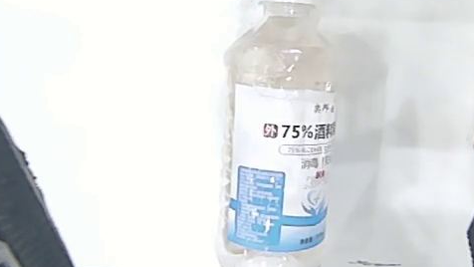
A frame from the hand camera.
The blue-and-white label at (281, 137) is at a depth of 9.7 inches.
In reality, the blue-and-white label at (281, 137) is 2.0 inches wide.
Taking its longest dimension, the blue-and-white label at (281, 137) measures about 3.4 inches.
